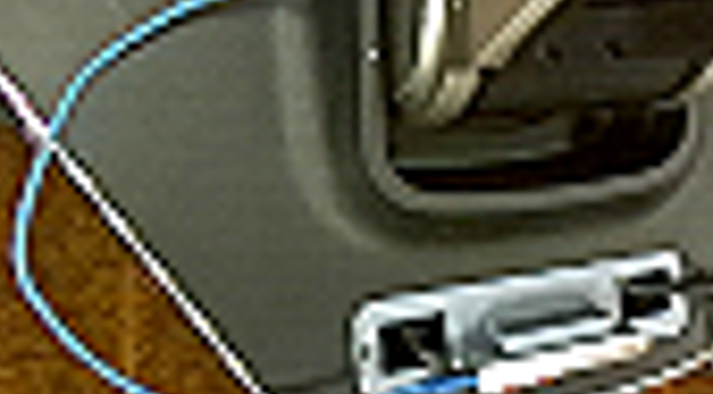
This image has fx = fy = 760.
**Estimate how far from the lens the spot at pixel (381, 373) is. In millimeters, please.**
410 millimeters.

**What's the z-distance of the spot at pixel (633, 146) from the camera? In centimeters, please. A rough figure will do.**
46 centimeters.

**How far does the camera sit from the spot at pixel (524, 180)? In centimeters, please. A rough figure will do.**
42 centimeters.

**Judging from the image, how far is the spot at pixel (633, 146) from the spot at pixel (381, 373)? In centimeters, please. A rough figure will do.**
21 centimeters.

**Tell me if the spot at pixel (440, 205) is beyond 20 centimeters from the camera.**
Yes.

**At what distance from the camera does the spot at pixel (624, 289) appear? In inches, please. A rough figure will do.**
18 inches.

